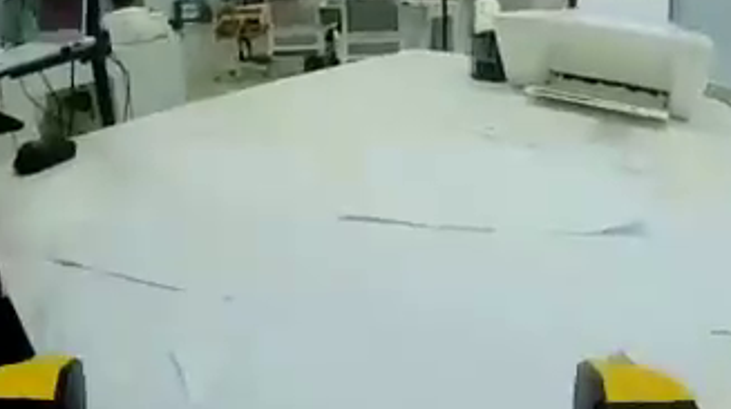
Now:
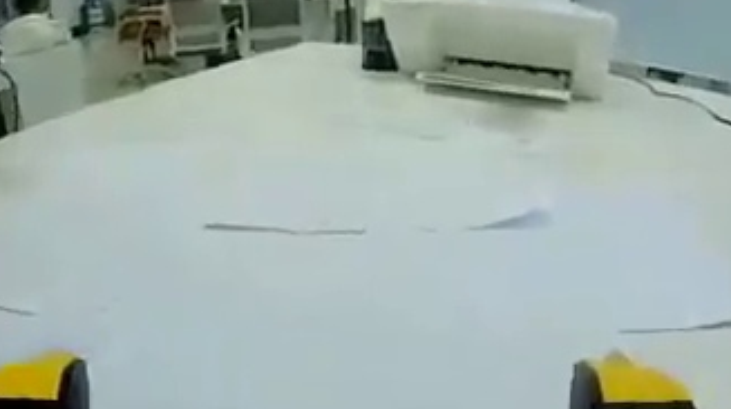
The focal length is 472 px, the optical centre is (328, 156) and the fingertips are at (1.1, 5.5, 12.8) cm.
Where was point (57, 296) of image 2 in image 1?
[172, 274]
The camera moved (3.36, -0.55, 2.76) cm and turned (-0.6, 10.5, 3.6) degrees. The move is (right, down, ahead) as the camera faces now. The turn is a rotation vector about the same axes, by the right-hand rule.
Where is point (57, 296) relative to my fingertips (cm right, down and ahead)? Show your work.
Match in image 1: (172, 274)
Lens distortion: too large to triangulate
Estimated depth: about 28.7 cm
Right of the camera: about -19.5 cm
Down from the camera: about 10.1 cm
From the fingertips = (right, down, depth) - fingertips = (-19.5, 10.1, 28.7) - (1.1, 5.5, 12.8) = (-20.6, 4.6, 15.9) cm
Between the fingers? no
